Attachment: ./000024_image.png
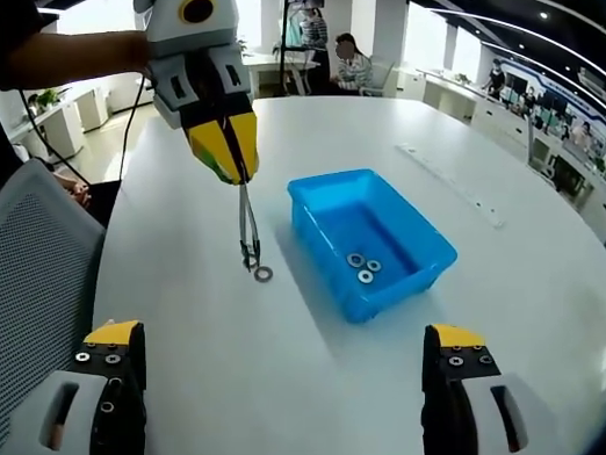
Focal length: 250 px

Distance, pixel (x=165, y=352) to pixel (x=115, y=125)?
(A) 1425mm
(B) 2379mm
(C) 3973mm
C
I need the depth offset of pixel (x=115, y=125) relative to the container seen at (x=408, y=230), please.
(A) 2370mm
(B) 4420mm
A
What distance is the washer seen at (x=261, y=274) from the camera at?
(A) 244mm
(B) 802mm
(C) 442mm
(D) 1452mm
A
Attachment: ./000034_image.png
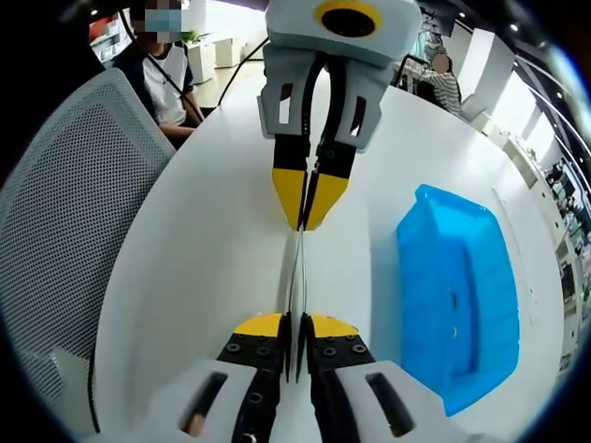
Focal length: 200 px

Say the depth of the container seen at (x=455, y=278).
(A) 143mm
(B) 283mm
A
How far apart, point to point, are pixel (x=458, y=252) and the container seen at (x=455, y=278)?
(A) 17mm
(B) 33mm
B
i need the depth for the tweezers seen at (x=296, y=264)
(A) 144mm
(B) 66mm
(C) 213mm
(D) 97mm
A
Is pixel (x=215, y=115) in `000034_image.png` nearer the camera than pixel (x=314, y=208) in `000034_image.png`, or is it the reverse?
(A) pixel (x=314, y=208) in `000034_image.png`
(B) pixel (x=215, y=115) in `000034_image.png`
A
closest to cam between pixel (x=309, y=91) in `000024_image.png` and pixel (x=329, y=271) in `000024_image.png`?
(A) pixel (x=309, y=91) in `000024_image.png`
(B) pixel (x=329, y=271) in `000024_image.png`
B
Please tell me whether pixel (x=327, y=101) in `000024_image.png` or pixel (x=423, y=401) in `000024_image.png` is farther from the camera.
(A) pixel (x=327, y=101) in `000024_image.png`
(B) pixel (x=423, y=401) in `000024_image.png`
A
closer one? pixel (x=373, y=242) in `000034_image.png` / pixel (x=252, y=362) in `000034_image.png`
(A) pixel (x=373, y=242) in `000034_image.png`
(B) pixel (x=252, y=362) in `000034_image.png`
B
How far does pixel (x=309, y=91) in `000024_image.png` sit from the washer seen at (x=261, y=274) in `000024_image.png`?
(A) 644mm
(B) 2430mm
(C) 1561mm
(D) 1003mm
B
